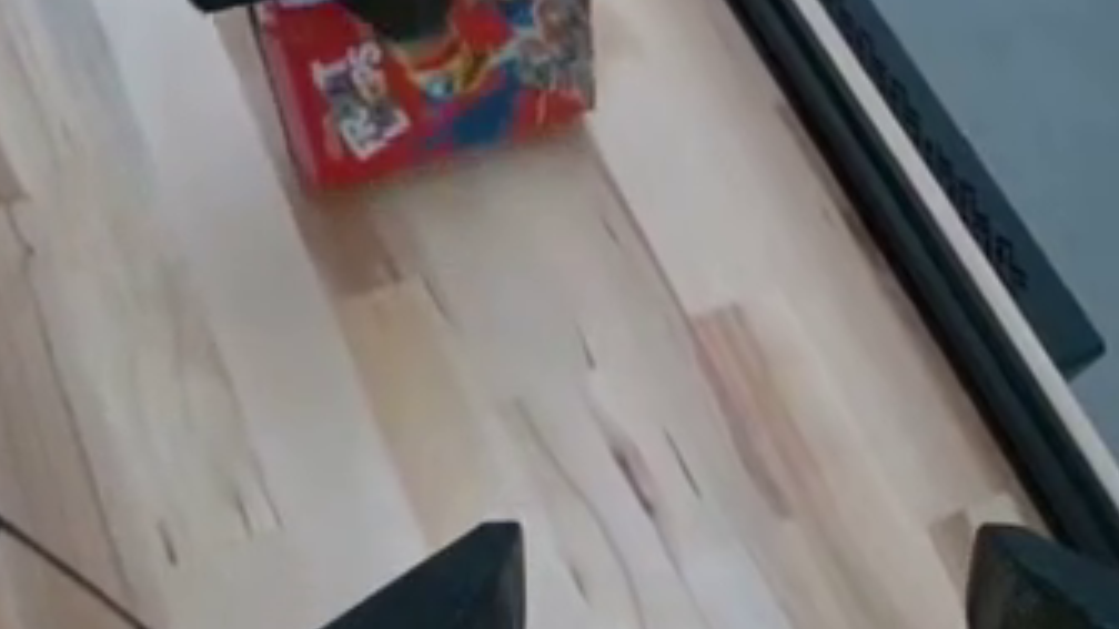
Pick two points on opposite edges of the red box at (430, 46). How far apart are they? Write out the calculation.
Actual size ≈ 12.7 cm
Edges: (277, 89), (588, 3)
Apparent size = √((588 - 277)² + (89 - 3)²) = 323 px
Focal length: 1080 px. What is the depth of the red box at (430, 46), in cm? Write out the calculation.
Distance = focal length × actual size / apparent size = 1080 × 12.7 / 323 = 42.5 cm
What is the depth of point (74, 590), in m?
0.364
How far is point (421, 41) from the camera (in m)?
0.411
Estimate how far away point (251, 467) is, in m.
0.392
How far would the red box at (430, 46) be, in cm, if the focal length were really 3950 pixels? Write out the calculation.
Distance = focal length × actual size / apparent size = 3950 × 12.7 / 323 = 155.3 cm
